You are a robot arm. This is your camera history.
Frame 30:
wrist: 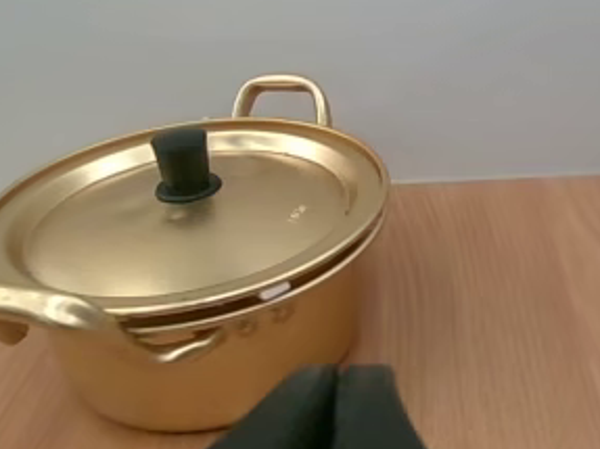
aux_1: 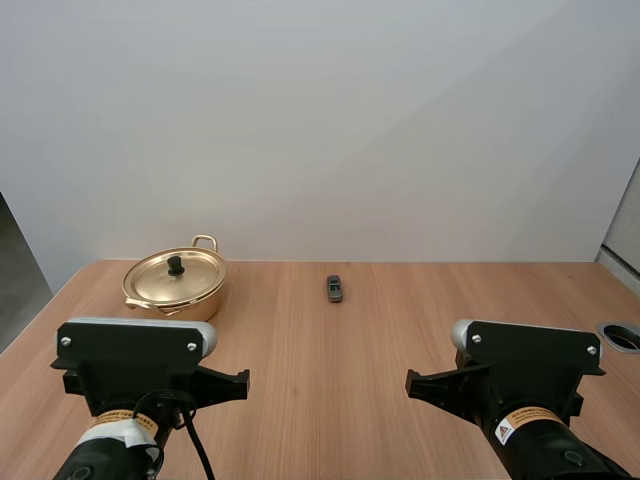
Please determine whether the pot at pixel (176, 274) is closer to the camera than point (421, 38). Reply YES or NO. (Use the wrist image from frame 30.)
YES.
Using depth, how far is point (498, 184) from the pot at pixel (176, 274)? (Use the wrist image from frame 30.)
Approx. 9.8 inches.
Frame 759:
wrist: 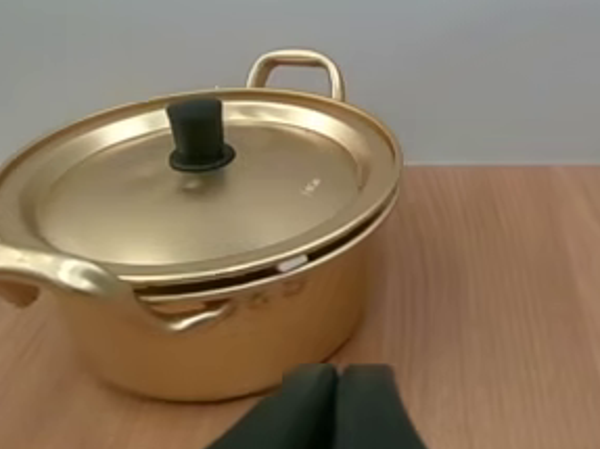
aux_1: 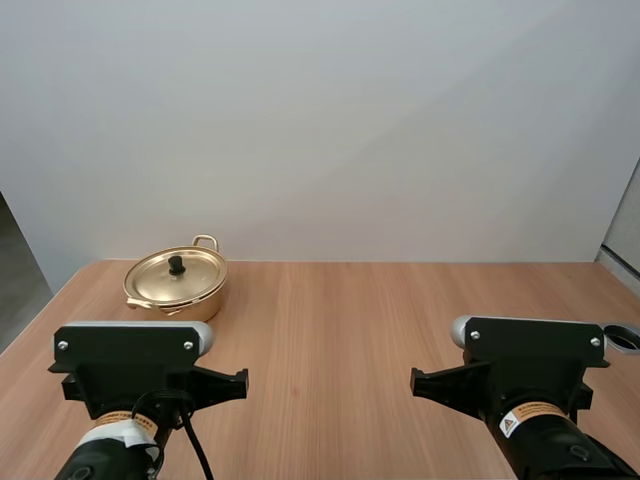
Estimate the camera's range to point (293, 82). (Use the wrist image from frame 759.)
Approx. 19.2 inches.
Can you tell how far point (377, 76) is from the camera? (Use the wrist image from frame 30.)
Approx. 18.5 inches.
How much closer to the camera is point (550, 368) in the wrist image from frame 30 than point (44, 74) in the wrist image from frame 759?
6.9 inches.
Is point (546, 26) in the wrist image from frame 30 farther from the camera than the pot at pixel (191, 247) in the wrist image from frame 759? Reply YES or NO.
YES.
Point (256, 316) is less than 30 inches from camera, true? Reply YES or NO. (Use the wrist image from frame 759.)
YES.
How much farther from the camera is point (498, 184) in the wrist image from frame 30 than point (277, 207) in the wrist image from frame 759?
6.5 inches.
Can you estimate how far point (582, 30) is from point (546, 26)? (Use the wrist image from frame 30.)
Approx. 0.8 inches.
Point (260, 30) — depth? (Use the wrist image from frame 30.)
Approx. 18.4 inches.
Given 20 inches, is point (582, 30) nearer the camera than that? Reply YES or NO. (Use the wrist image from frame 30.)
YES.
